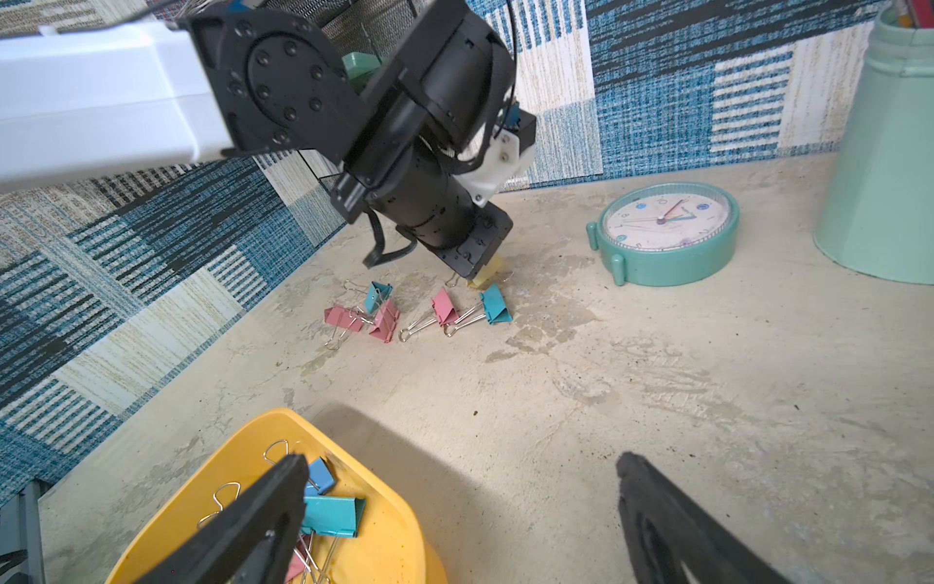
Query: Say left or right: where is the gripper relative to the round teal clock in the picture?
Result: Left.
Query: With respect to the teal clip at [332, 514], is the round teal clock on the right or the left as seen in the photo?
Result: Right.
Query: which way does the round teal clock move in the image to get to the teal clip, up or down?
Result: Down.
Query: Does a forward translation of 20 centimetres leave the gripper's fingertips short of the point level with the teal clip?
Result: No.
